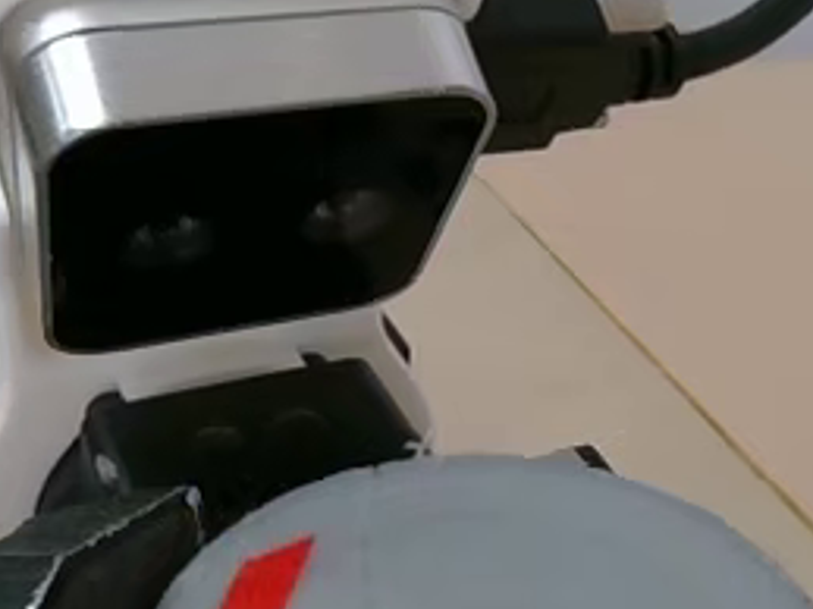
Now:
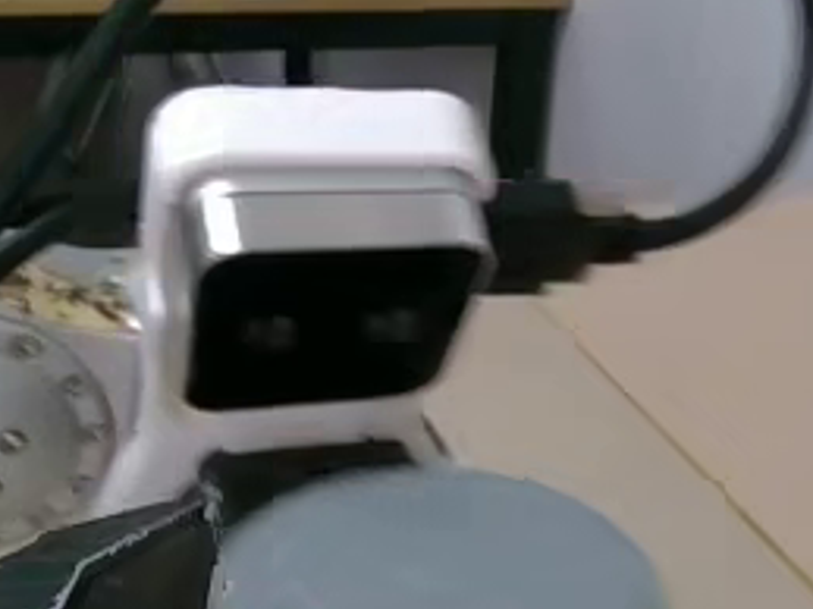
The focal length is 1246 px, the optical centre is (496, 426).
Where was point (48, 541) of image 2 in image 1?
on the gripper
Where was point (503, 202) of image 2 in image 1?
moved
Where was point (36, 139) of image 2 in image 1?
moved
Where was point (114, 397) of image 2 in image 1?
out of view
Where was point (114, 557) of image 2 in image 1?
on the gripper
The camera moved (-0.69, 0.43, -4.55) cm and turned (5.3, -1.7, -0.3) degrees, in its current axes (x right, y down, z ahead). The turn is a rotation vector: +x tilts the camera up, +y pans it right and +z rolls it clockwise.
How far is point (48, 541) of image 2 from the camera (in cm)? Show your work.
Match in image 1: it moves with the camera, so can't triangulate
Estimated depth ≈ 8.4 cm
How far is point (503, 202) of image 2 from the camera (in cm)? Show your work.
Match in image 1: it moved, so can't triangulate
Estimated depth ≈ 20.0 cm
